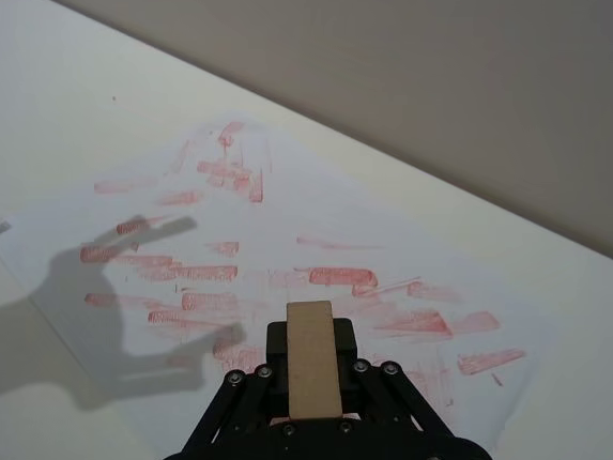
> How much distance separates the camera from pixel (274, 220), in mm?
approximately 288 millimetres
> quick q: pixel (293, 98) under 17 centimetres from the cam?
no
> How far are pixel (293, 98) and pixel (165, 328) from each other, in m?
approximately 0.242 metres
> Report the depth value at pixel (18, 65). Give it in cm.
approximately 38.0 centimetres
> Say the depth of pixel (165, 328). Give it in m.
approximately 0.228 metres
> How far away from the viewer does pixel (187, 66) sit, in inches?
approximately 16.2 inches
